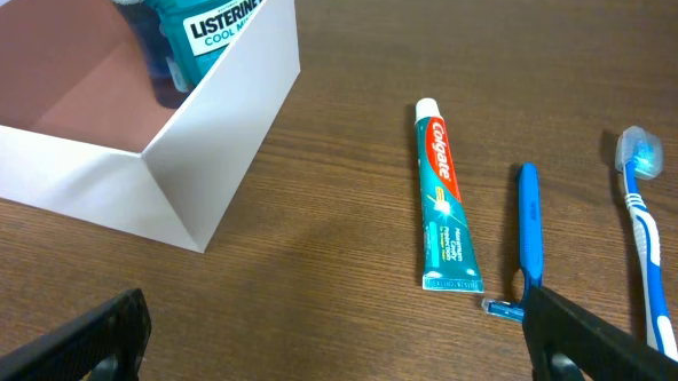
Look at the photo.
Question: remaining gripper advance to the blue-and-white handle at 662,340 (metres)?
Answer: Along where the gripper points, the separation between its tips and the blue-and-white handle at 662,340 is 0.062 m.

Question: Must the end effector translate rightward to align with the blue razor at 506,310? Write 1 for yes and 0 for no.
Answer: 1

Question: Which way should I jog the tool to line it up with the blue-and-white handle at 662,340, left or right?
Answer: The blue-and-white handle at 662,340 is positioned to the gripper's right.

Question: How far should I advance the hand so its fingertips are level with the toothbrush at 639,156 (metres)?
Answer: In the pointing direction, the distance still to close between the jaws and the toothbrush at 639,156 is 0.163 m.

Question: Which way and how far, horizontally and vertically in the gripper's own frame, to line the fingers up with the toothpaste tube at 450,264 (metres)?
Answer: In the end effector's frame, pointing the fingers straight at the toothpaste tube at 450,264 calls for a shift of 0.070 m to the right and 0.063 m down.

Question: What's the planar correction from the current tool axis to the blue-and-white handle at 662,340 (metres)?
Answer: To line the gripper up with the blue-and-white handle at 662,340 in its own frame, it should move 0.167 m to the right and 0.081 m down.

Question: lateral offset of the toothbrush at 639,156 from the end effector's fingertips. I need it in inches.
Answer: The lateral move that lines the hand up with the toothbrush at 639,156 is 8.4 in to the right.

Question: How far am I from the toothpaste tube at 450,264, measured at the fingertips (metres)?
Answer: Measured at the fingertips, my distance to the toothpaste tube at 450,264 is 0.136 m.

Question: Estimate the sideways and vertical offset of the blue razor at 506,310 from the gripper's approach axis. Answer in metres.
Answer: To center the blue razor at 506,310 on the tool axis, the gripper moves 0.095 m to the right and 0.076 m down.

